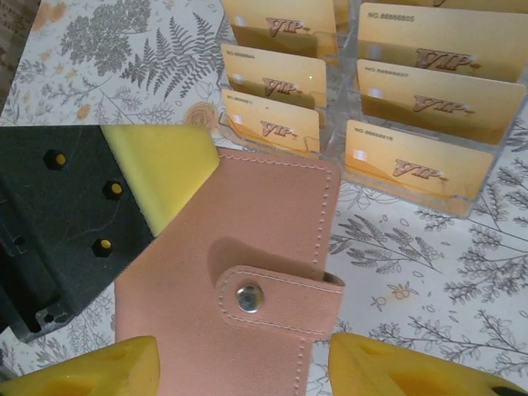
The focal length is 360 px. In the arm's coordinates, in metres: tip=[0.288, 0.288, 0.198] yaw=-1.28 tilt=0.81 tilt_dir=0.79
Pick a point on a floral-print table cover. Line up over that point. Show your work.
Floral-print table cover: pixel (438, 282)
Going straight down, the gripper lands at: (293, 340)
Gap right in the image ≈ 0.055 m
Gap up in the image ≈ 0.027 m
Image right, in the arm's axes = (cos(yaw), sin(yaw)) = (cos(-1.28), sin(-1.28)) = (0.287, -0.958)
Image up, in the arm's axes = (-sin(yaw), cos(yaw)) = (0.958, 0.287)
Move = gap right × image right + gap up × image up = 0.055 × (0.287, -0.958) + 0.027 × (0.958, 0.287) = (0.042, -0.045) m
Target = tip + move = (0.288, 0.288) + (0.042, -0.045) = (0.330, 0.243) m
Length of the move = √(0.042² + (-0.045)²) = 0.062 m
Lined up to begin with (within 0.02 m)? 0.062 ≥ 0.02, so no
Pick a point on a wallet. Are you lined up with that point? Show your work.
Wallet: pixel (234, 294)
Going straight down, the gripper lands at: (293, 340)
Gap right in the image ≈ -0.017 m
Gap up in the image ≈ 0.017 m
Image right, in the arm's axes = (cos(yaw), sin(yaw)) = (cos(-1.28), sin(-1.28)) = (0.287, -0.958)
Image up, in the arm's axes = (-sin(yaw), cos(yaw)) = (0.958, 0.287)
Move = gap right × image right + gap up × image up = -0.017 × (0.287, -0.958) + 0.017 × (0.958, 0.287) = (0.011, 0.021) m
Target = tip + move = (0.288, 0.288) + (0.011, 0.021) = (0.299, 0.309) m
Length of the move = √(0.011² + 0.021²) = 0.024 m
Lined up (within 0.02 m)? 0.024 ≥ 0.02, so no
